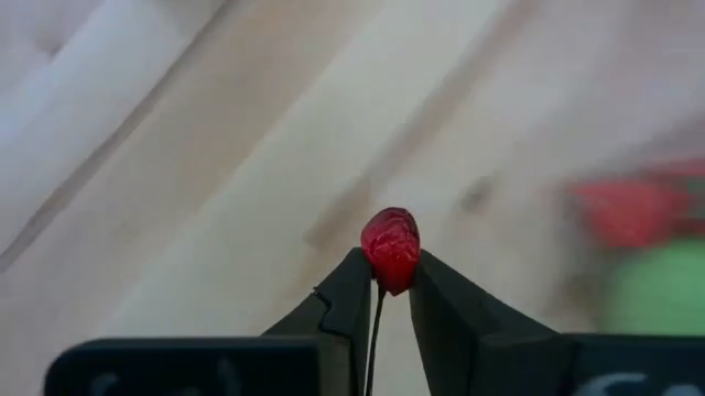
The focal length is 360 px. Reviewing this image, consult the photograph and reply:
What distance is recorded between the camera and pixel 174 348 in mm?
35

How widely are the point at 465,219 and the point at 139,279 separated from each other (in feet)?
0.481

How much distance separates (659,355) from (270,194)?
0.140 m

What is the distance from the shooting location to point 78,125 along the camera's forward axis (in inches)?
5.81

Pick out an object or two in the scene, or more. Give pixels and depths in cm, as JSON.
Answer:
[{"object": "small red fruit", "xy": [391, 244], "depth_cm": 9.8}, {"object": "pale wooden table", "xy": [221, 165], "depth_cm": 15.4}]

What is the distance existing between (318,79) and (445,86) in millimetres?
57

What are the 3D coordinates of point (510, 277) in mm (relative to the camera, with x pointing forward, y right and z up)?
(167, 73, -35)

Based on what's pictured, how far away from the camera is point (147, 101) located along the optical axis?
0.491 feet

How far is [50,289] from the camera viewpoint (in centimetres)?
14.9

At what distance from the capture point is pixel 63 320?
15.0 cm

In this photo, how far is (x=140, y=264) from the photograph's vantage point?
15.2cm

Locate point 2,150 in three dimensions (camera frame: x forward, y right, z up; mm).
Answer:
(145, -145, 22)

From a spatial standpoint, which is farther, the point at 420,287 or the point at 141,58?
the point at 141,58

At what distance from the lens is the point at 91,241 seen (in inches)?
5.91

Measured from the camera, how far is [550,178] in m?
0.167

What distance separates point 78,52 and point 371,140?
0.128 metres
